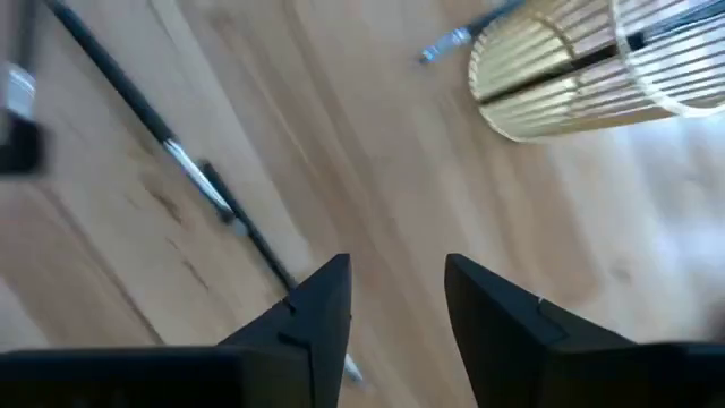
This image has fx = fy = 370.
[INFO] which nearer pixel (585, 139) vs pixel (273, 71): pixel (273, 71)
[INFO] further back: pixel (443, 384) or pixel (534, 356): pixel (443, 384)
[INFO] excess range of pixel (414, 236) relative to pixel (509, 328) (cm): 15.2
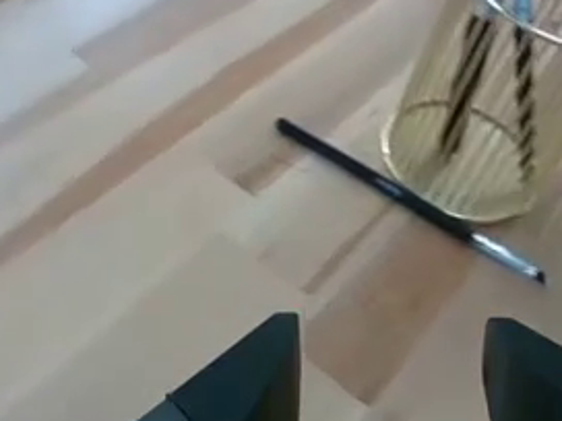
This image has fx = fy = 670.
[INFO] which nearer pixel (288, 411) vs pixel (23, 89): pixel (288, 411)
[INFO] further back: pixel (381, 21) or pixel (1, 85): pixel (381, 21)
